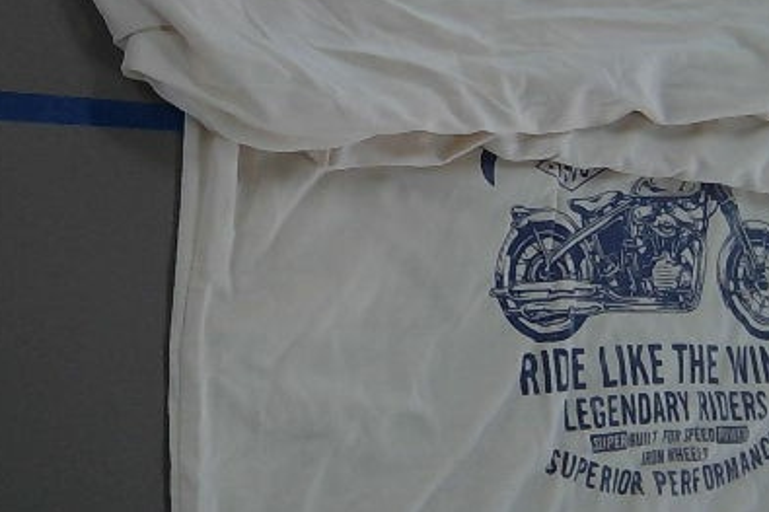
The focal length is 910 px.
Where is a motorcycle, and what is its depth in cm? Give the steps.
Position in the image: (623, 250)
Edge pixels: (644, 178), (646, 310)
Span in pixels = √((646 - 644)² + (310 - 178)²) = 132 px
Physical span ≈ 5.9 cm
Depth = focal length × physical span / span in pixels = 910 × 5.9 / 132 = 40.7 cm
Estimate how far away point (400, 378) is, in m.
0.34
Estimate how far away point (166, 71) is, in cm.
31.8
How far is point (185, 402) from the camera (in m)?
0.31
